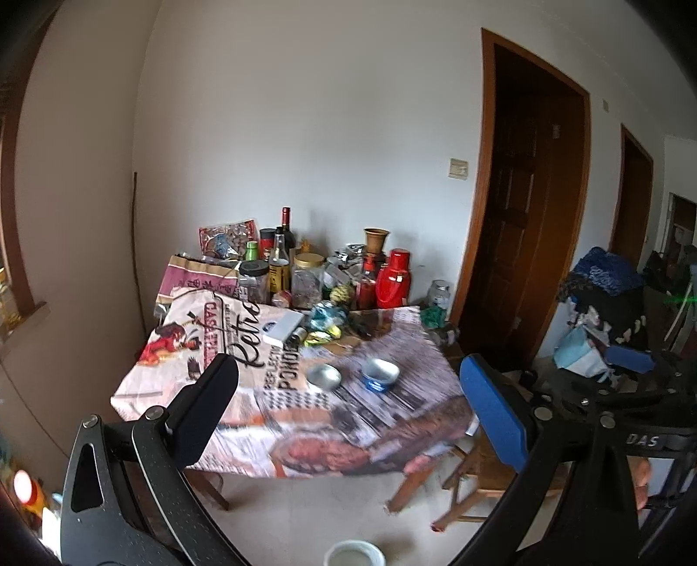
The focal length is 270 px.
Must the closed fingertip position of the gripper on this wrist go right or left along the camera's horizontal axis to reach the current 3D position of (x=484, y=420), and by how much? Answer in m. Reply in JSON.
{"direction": "right", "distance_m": 0.056}

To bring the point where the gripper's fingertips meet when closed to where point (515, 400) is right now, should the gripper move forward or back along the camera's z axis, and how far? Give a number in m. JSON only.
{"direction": "back", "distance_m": 0.053}

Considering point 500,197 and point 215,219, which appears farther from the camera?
point 500,197

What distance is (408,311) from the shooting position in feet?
2.565

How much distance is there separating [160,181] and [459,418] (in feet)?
4.206

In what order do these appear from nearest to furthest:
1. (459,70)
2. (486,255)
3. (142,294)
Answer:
(459,70), (142,294), (486,255)

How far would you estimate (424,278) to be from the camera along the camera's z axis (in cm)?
117.8

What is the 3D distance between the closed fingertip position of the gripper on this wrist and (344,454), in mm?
424

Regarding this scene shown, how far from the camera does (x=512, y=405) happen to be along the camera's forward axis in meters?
0.076

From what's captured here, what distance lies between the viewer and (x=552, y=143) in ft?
3.886

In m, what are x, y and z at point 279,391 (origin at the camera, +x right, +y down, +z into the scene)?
(-0.137, 0.220, 0.487)

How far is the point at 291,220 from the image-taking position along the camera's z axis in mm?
1011

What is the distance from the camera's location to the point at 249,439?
39.3 cm

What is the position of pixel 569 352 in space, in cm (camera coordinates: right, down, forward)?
(119.8, 39.2, 104.2)

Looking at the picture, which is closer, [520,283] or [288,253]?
[288,253]

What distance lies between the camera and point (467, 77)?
817 mm

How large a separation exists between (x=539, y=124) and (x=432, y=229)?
1.266 m

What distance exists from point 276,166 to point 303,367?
741 mm

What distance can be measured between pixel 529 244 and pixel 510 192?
41.4 centimetres

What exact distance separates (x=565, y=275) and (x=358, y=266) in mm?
1345

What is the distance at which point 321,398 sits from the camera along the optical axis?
1.593 feet

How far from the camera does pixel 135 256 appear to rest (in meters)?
0.936

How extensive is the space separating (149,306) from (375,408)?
3.792 feet

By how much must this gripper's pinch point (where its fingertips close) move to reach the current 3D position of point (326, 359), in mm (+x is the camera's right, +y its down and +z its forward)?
(-50, 146, 466)

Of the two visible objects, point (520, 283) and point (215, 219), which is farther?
point (520, 283)

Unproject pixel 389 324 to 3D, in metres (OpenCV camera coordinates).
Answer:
(0.119, 0.127, 0.762)

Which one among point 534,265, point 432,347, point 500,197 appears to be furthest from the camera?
point 500,197
